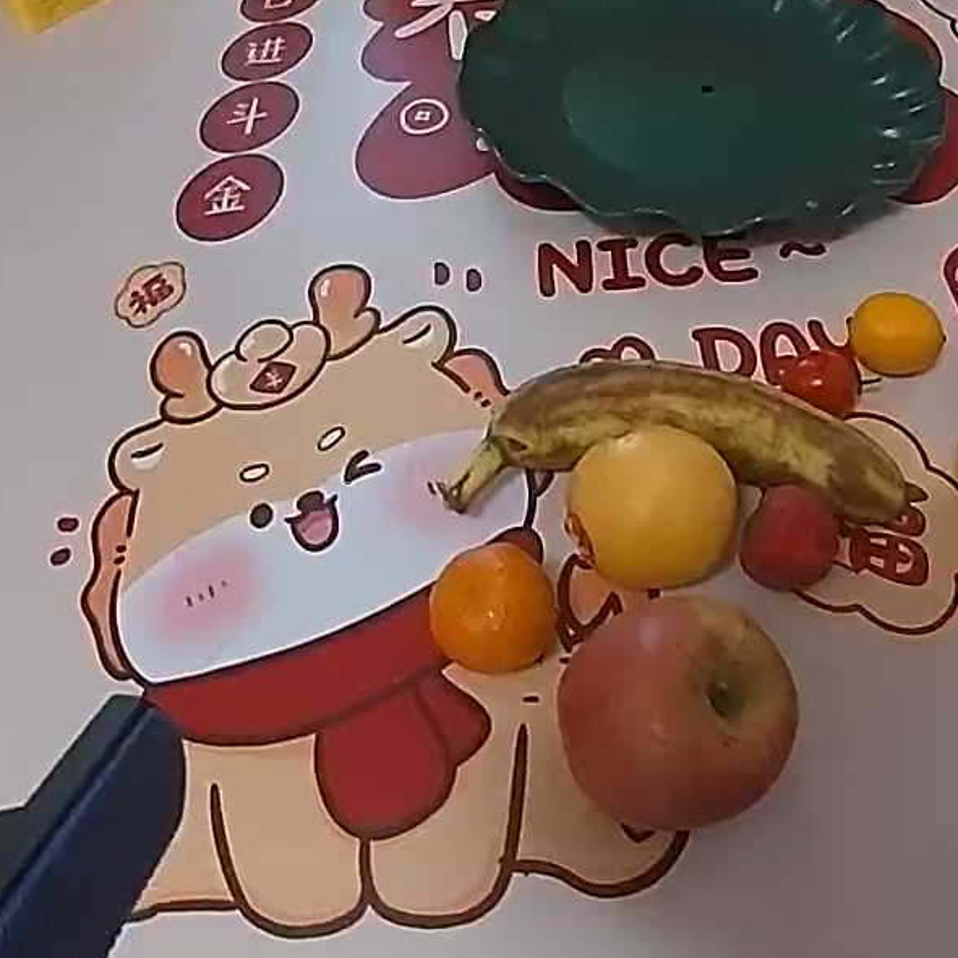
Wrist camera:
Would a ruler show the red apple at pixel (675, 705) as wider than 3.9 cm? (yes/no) Yes
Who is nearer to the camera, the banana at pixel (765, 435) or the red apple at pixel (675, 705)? The red apple is closest.
